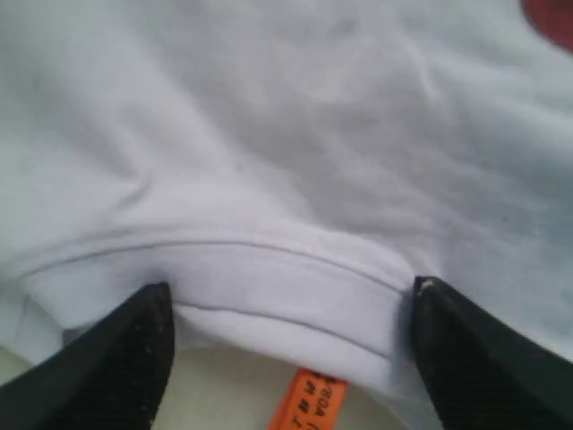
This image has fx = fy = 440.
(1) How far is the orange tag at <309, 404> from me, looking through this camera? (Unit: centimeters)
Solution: 12.4
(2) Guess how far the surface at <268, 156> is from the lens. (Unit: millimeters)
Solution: 128
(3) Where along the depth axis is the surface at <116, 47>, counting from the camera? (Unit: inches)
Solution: 4.8
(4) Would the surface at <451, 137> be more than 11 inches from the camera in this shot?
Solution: no
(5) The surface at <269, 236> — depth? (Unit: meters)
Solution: 0.122
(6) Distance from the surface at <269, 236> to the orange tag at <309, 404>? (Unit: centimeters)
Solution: 4.8
